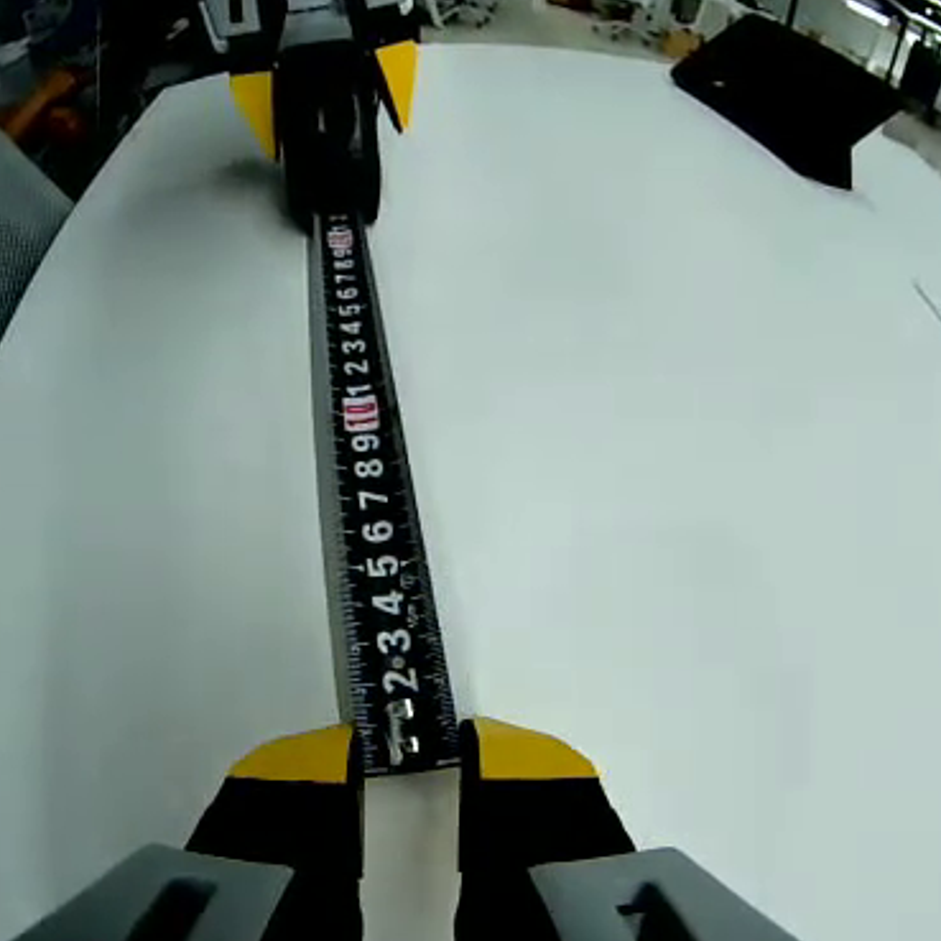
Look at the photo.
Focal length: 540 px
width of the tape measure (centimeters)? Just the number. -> 2.4
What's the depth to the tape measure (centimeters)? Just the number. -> 11.8
